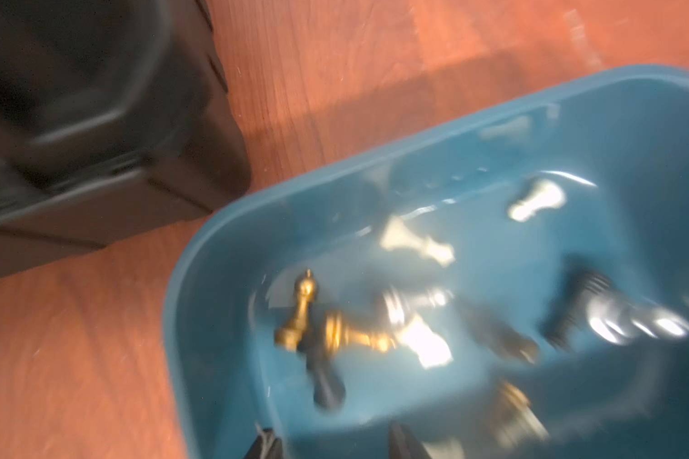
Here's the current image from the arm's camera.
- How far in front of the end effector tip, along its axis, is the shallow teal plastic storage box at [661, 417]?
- The forward offset of the shallow teal plastic storage box at [661, 417] from the gripper's fingertips along the tool axis is 44 mm.
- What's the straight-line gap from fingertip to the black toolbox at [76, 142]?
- From the end effector fingertips to the black toolbox at [76, 142] it is 111 mm.
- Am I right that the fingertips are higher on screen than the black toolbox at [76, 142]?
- No.
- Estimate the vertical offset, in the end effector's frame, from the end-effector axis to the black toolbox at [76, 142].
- In the gripper's frame, the vertical correction needed to align with the black toolbox at [76, 142] is 77 mm up.
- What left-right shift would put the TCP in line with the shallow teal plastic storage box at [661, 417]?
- Lining my fingers up with the shallow teal plastic storage box at [661, 417] takes a sideways move of 168 mm to the right.
